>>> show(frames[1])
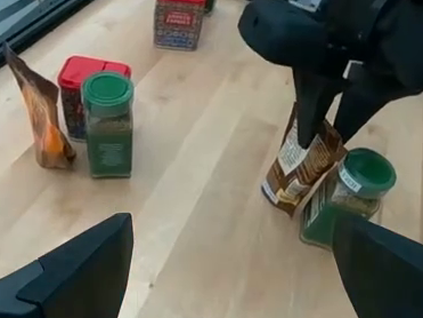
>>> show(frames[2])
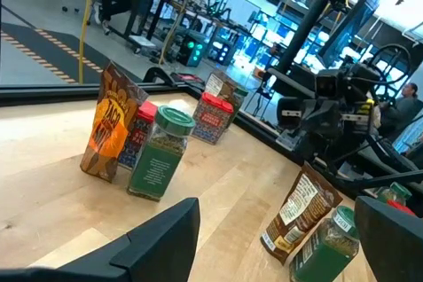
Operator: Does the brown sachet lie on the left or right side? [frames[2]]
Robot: right
